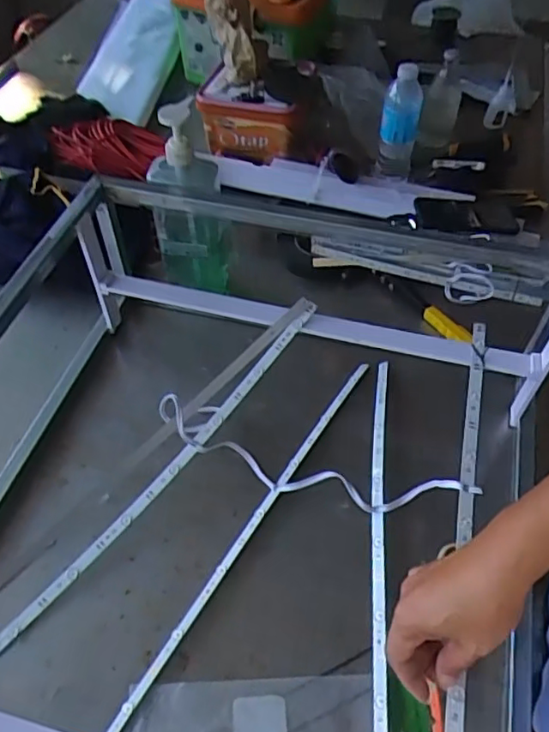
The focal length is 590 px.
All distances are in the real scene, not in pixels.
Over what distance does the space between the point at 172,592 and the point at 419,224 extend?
658 millimetres

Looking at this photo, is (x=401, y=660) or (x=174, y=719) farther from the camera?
(x=174, y=719)

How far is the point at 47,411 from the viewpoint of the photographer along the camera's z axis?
763 mm

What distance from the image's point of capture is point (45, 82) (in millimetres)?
1253

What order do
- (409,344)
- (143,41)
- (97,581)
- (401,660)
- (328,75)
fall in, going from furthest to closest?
1. (143,41)
2. (328,75)
3. (409,344)
4. (97,581)
5. (401,660)

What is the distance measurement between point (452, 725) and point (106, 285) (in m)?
0.601

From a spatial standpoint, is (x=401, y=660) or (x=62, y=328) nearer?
(x=401, y=660)

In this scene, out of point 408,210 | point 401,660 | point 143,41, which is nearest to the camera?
point 401,660

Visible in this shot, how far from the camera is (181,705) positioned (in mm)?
555

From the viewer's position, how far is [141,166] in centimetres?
99.5

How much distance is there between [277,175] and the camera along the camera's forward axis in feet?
3.376

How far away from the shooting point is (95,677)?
1.891 feet

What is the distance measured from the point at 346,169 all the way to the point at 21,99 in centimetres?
70.7

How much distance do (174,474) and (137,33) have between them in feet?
3.469

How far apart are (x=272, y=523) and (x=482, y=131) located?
2.978 feet

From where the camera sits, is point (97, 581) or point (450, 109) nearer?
point (97, 581)

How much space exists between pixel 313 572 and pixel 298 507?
74mm

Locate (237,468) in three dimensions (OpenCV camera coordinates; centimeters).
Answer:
(-4.6, 12.5, 71.4)

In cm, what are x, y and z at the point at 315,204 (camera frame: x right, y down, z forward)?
(7.0, -27.8, 100.6)

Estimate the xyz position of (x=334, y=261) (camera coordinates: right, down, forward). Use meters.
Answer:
(0.092, -0.158, 0.889)

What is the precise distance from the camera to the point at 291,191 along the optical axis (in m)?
1.017

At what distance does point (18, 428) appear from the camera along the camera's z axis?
0.735m

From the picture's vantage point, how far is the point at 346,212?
100.3 cm
